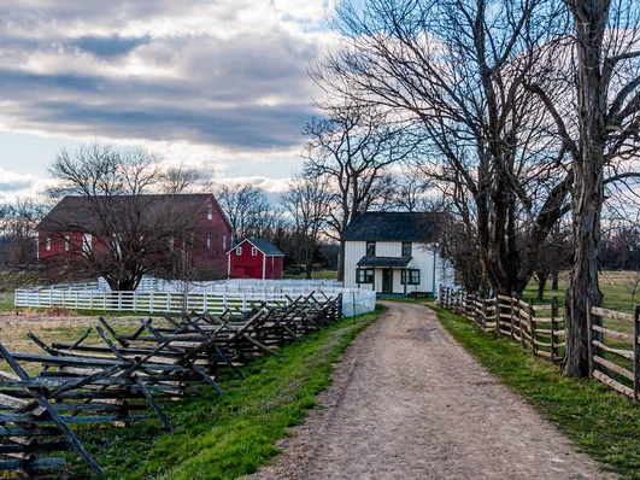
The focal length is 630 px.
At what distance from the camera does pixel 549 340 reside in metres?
19.6

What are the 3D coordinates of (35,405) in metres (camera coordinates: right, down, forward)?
(-3.31, 1.93, 7.29)

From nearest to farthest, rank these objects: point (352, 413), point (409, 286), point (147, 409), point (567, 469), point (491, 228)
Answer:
point (567, 469), point (352, 413), point (147, 409), point (491, 228), point (409, 286)

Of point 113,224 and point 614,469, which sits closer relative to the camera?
point 614,469

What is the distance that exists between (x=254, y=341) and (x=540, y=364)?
6424mm

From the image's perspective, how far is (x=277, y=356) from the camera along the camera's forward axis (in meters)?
16.2

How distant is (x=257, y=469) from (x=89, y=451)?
10.8ft

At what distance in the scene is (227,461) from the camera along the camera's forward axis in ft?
22.3

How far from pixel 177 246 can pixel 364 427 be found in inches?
1141

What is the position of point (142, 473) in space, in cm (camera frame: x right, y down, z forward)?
(-214, 282, 759)

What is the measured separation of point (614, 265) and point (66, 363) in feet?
67.8

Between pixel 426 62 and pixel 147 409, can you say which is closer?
pixel 147 409

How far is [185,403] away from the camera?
11238 millimetres

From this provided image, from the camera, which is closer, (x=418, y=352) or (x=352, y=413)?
(x=352, y=413)

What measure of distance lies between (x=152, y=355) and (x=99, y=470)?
2809 mm

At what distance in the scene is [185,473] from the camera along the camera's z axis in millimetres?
6742

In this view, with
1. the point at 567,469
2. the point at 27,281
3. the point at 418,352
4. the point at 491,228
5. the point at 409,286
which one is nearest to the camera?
the point at 567,469

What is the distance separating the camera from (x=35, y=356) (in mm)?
8713

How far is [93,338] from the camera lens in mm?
21262

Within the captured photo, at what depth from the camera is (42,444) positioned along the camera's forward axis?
308 inches

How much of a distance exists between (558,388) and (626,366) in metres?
4.49

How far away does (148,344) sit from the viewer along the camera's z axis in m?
17.3

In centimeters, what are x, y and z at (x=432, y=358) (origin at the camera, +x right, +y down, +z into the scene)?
(256, 272, 1454)
